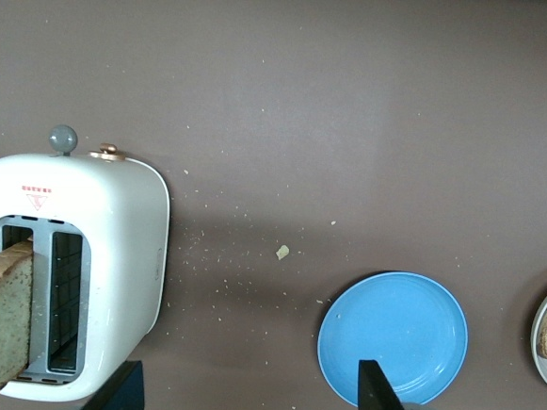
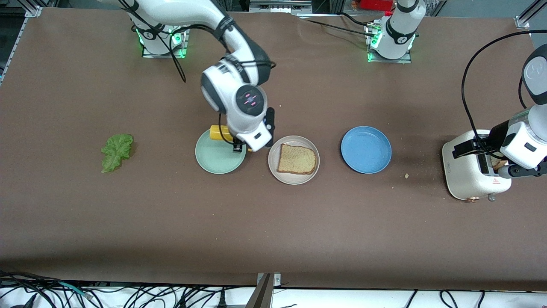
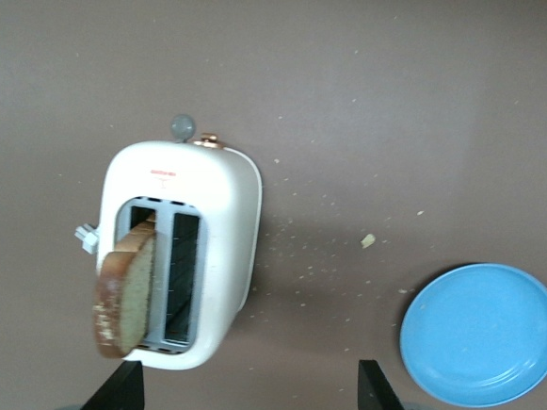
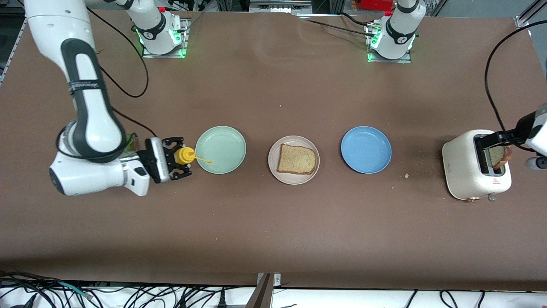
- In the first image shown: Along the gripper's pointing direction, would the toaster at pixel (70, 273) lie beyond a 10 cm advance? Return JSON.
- {"estimate": true}
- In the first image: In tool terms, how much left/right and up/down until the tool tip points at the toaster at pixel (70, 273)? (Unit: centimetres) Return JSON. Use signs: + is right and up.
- {"right_cm": -18.4, "up_cm": 0.5}
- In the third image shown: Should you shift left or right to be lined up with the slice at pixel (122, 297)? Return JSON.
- {"estimate": "left"}
